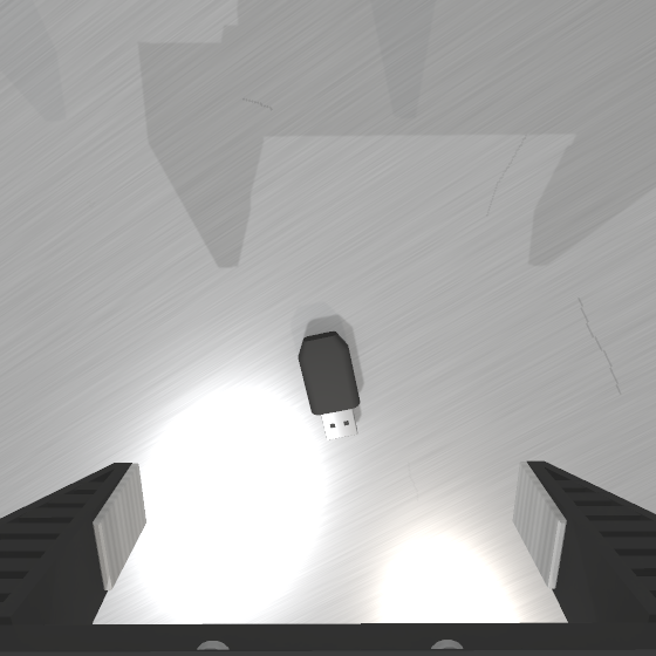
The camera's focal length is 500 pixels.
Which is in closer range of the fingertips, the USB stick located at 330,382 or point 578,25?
the USB stick located at 330,382
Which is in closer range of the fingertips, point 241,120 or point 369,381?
point 369,381
